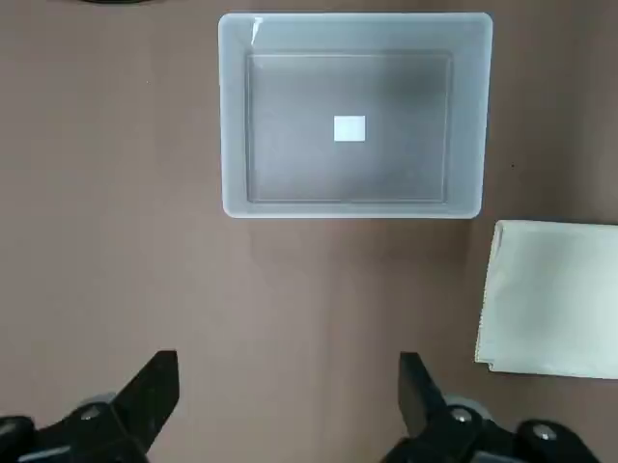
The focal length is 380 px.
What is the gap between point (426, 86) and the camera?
0.544 metres

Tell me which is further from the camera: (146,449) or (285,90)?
(285,90)

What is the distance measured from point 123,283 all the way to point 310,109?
39.7 centimetres

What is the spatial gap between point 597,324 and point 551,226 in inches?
6.75

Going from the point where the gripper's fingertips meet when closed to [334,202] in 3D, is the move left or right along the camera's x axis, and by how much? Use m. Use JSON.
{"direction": "right", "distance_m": 0.044}

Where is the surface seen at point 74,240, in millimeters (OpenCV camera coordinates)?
(-369, 6, 582)

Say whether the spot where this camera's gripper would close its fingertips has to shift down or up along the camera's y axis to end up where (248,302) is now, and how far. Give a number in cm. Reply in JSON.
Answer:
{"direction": "down", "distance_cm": 5.3}

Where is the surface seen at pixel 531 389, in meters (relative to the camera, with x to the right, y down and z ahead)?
(0.359, 0.248, 0.603)

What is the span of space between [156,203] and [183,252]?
0.086m

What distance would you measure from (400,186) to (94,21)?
1.661 ft

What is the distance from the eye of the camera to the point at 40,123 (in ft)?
1.828

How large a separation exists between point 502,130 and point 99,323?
0.693 meters

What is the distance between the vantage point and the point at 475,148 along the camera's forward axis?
0.471 metres

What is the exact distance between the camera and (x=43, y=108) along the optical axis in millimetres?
554

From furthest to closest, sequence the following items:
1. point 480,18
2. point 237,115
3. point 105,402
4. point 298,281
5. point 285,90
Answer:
point 298,281 → point 285,90 → point 237,115 → point 480,18 → point 105,402

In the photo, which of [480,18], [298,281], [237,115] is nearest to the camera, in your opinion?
[480,18]

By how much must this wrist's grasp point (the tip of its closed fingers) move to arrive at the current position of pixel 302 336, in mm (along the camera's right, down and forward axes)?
(-4, 108, 442)

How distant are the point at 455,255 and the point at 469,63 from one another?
0.272 metres

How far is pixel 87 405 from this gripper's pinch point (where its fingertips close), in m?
0.077

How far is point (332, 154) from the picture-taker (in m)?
0.560

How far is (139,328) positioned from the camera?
0.601 metres

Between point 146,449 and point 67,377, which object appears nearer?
point 146,449

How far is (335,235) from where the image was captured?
575 mm

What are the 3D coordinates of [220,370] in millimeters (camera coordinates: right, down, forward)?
(-147, 219, 609)

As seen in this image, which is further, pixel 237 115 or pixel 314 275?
pixel 314 275

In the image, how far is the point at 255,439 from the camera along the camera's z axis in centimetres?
62.4

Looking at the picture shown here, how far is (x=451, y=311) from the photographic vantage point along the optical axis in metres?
0.588
